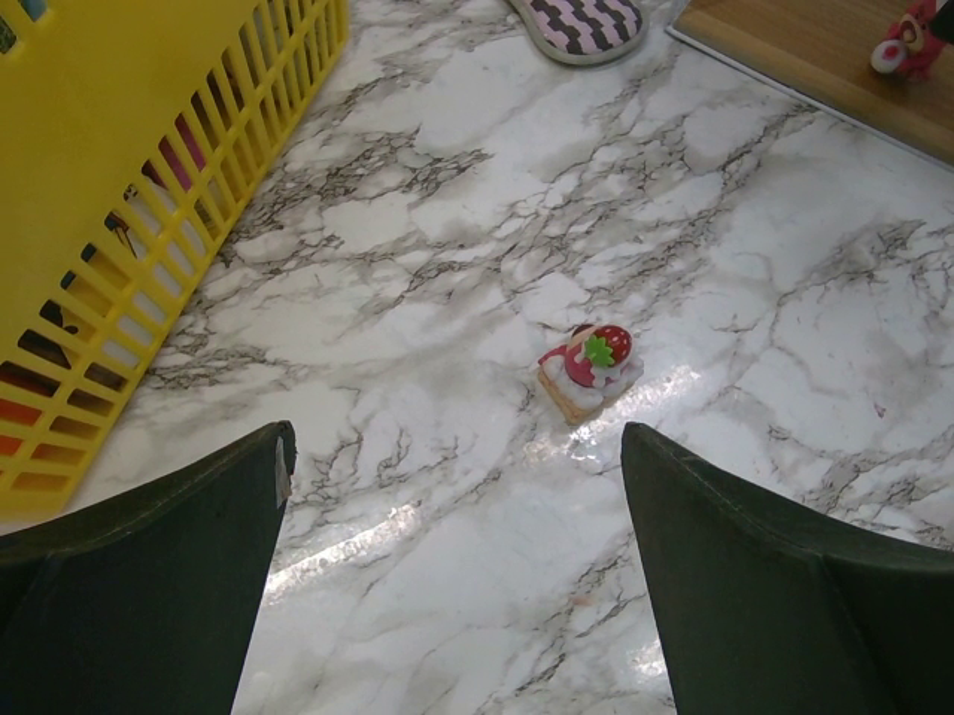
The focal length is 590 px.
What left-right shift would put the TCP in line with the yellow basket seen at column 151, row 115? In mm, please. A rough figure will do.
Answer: Should be 141 mm left.
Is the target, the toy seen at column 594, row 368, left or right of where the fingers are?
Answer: Right, I think.
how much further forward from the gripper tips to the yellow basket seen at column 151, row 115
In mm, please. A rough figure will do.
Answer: It's 170 mm.
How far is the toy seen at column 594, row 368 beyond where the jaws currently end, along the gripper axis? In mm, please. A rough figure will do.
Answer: 111 mm ahead.
